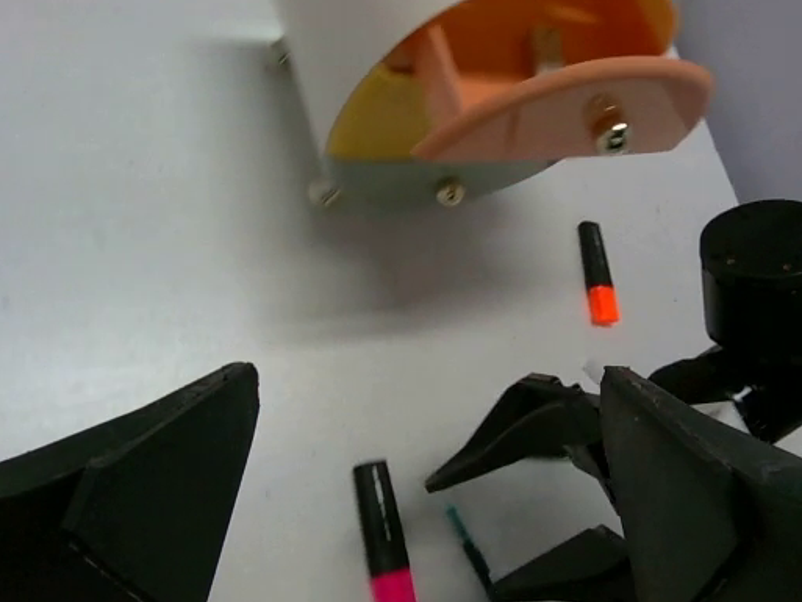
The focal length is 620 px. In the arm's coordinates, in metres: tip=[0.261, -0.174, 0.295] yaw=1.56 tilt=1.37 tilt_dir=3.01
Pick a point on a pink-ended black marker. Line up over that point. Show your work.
Pink-ended black marker: pixel (391, 584)
Going straight down, the gripper lands at: (203, 512)
Gap right in the picture ~ 0.118 m
Gap up in the picture ~ -0.037 m
Picture right, in the arm's axes = (cos(yaw), sin(yaw)) = (cos(1.56), sin(1.56)) = (0.011, 1.000)
Picture up, in the arm's axes = (-sin(yaw), cos(yaw)) = (-1.000, 0.011)
Move = gap right * picture right + gap up * picture up = 0.118 * (0.011, 1.000) + (-0.037) * (-1.000, 0.011) = (0.038, 0.118) m
Target = tip + move = (0.261, -0.174) + (0.038, 0.118) = (0.299, -0.056) m
Distance to move = sqrt(0.038**2 + 0.118**2) = 0.124 m
Already lined up (within 0.02 m)? 0.124 >= 0.02, so no
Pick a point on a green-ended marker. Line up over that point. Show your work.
Green-ended marker: pixel (476, 557)
Going straight down, the gripper lands at: (203, 512)
Gap right in the picture ~ 0.187 m
Gap up in the picture ~ -0.017 m
Picture right, in the arm's axes = (cos(yaw), sin(yaw)) = (cos(1.56), sin(1.56)) = (0.011, 1.000)
Picture up, in the arm's axes = (-sin(yaw), cos(yaw)) = (-1.000, 0.011)
Move = gap right * picture right + gap up * picture up = 0.187 * (0.011, 1.000) + (-0.017) * (-1.000, 0.011) = (0.019, 0.187) m
Target = tip + move = (0.261, -0.174) + (0.019, 0.187) = (0.280, 0.013) m
Distance to move = sqrt(0.019**2 + 0.187**2) = 0.188 m
Already lined up (within 0.02 m)? 0.188 >= 0.02, so no
